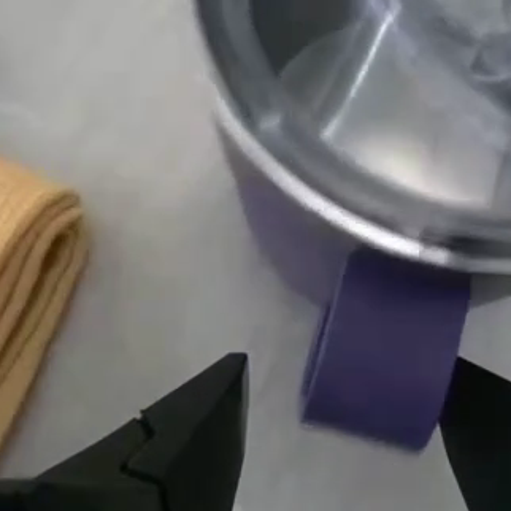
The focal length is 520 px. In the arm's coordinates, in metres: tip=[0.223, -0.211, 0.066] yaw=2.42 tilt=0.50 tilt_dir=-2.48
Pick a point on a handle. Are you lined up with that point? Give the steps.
Handle: at (389, 330)
Where the gripper would land: (343, 376)
Offset right in the image ≈ 0.003 m
Offset up in the image ≈ 0.008 m
Image right, in the arm's axes = (cos(yaw), sin(yaw)) = (cos(2.42), sin(2.42)) = (-0.751, 0.661)
Image up, in the arm's axes = (-sin(yaw), cos(yaw)) = (-0.661, -0.751)
Move = offset right * image right + offset up * image up = 0.003 * (-0.751, 0.661) + 0.008 * (-0.661, -0.751) = (-0.008, -0.004) m
Target = tip + move = (0.223, -0.211) + (-0.008, -0.004) = (0.215, -0.215) m
Length of the move = sqrt((-0.008)^2 + (-0.004)^2) = 0.009 m
Lined up (within 0.02 m)? 0.009 < 0.02, so yes
